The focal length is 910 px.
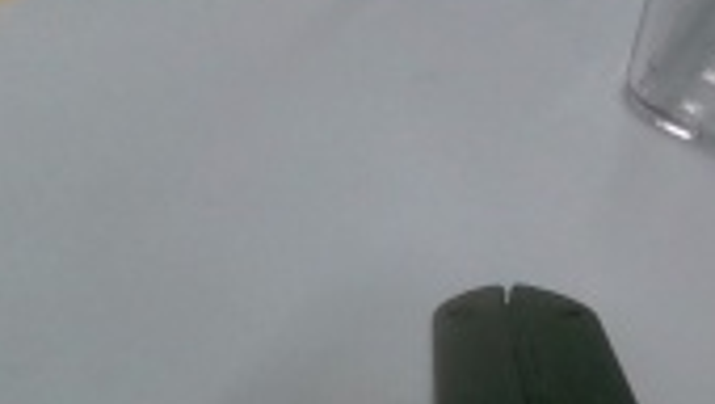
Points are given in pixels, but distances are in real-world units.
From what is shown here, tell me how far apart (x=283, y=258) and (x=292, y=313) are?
0.011 metres

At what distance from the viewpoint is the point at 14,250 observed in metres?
0.149

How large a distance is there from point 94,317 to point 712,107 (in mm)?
113

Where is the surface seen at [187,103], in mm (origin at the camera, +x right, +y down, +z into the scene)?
(-30, -17, 170)

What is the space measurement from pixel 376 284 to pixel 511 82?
5.3 cm

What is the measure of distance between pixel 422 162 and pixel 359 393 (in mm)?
47

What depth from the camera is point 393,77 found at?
0.174m

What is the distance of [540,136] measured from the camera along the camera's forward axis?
0.164 m

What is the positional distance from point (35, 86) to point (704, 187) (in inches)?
4.77

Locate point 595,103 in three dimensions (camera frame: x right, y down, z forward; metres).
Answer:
(0.044, -0.018, 0.170)

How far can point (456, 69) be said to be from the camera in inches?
6.91

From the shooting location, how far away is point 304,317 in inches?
5.51

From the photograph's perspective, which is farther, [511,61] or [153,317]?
[511,61]

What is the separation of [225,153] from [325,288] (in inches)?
1.33

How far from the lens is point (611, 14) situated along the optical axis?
186mm

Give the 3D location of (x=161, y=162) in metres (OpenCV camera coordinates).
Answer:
(-0.033, -0.006, 0.161)

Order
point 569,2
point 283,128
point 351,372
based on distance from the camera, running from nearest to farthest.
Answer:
point 351,372 → point 283,128 → point 569,2

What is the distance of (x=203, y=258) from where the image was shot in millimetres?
147

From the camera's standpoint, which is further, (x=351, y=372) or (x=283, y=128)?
(x=283, y=128)

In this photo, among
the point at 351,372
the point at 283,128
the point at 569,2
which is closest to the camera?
the point at 351,372

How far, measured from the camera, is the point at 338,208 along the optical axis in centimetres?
15.4

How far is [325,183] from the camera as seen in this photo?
15.8 centimetres
